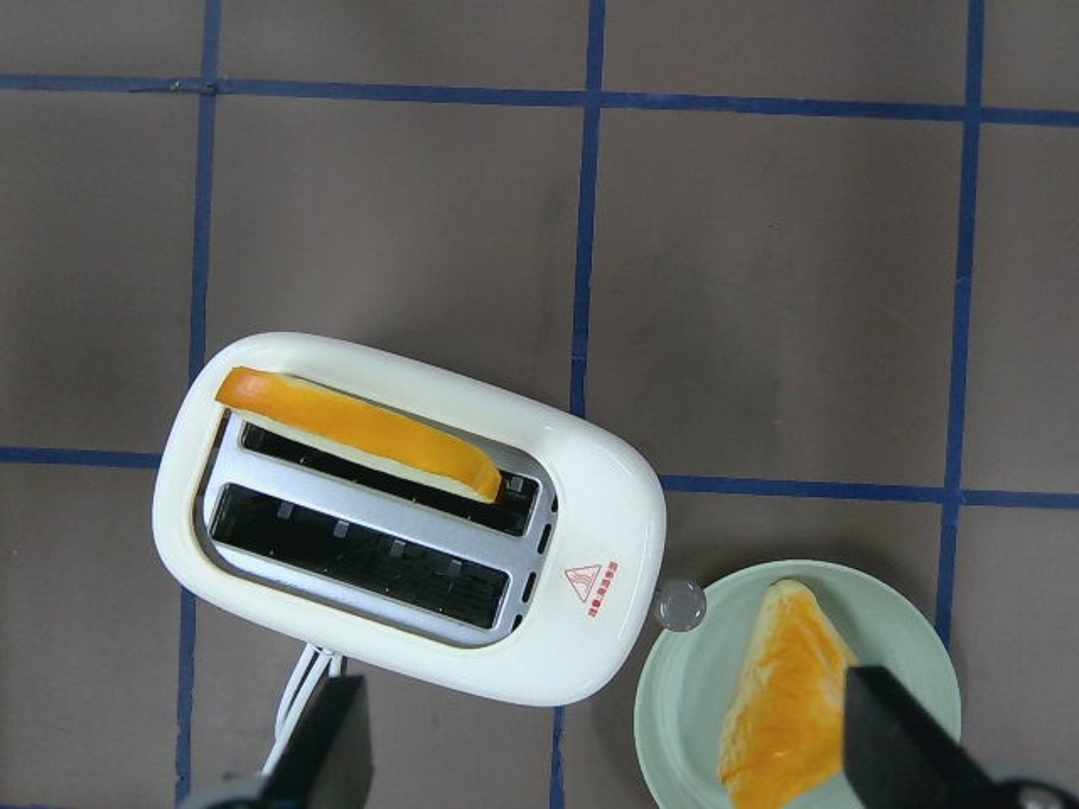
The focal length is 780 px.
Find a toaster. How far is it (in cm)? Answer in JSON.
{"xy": [515, 599], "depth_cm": 34.0}
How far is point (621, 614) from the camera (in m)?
0.334
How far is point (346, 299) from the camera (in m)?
0.500
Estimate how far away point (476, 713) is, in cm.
50.5
